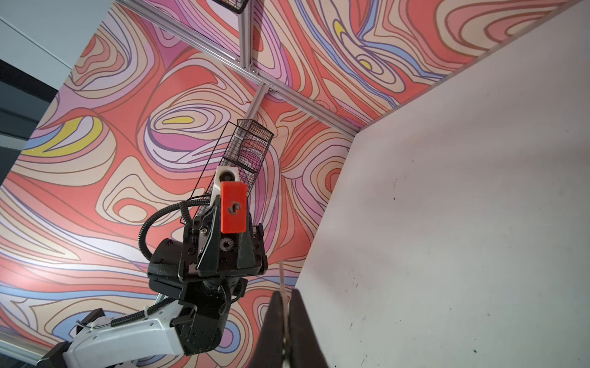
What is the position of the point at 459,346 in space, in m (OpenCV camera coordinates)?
(0.178, 0.155, 0.207)

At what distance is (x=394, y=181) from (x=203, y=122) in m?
0.625

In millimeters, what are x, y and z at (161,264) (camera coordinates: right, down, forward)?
(-169, 106, 287)

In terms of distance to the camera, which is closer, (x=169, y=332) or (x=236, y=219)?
(x=236, y=219)

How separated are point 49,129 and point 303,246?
0.903m

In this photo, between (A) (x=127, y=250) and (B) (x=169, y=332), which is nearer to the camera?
(B) (x=169, y=332)

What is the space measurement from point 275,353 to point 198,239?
216 millimetres

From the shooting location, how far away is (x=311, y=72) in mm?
640

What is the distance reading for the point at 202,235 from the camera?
0.781 feet

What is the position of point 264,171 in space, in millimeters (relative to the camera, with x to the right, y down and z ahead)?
(-70, -41, 750)

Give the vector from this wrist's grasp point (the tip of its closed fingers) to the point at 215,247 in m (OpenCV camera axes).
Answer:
(-0.067, 0.011, 0.113)

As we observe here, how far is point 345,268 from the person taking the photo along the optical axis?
0.448 m

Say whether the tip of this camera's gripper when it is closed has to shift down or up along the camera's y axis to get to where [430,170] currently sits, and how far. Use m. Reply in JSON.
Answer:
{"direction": "up", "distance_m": 0.070}

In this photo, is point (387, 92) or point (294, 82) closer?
point (387, 92)

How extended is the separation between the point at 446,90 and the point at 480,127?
5.56 inches

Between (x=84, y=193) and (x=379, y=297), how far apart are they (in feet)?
2.828

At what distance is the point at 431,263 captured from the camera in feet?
0.892

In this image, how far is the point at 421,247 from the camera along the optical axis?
29.5 centimetres

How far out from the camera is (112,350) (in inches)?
11.91

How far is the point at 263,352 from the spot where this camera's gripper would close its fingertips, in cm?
3.4

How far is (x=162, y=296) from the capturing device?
0.332 m

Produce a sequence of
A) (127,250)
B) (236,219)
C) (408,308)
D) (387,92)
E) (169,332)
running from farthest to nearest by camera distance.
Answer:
(127,250), (387,92), (169,332), (408,308), (236,219)

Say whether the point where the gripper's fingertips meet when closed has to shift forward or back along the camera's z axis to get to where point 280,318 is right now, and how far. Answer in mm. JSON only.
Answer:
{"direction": "back", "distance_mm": 20}

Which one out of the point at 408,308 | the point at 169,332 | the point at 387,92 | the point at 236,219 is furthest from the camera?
the point at 387,92

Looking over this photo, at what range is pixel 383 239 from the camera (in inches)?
14.87

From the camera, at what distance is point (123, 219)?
0.668 meters

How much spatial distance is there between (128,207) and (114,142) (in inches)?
8.17
